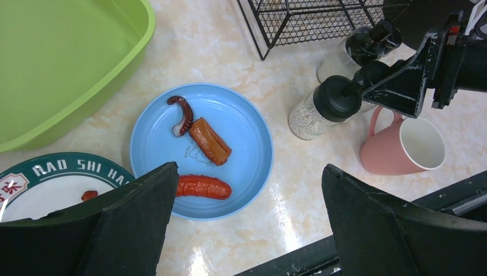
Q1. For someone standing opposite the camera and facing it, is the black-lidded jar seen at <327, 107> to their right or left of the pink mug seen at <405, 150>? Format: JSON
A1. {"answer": "right"}

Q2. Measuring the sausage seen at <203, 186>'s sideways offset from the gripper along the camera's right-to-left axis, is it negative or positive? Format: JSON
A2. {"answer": "positive"}

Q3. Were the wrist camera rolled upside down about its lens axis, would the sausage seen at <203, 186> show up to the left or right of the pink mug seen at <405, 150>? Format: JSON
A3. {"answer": "right"}

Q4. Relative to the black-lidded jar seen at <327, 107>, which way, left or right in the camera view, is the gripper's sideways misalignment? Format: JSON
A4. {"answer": "left"}

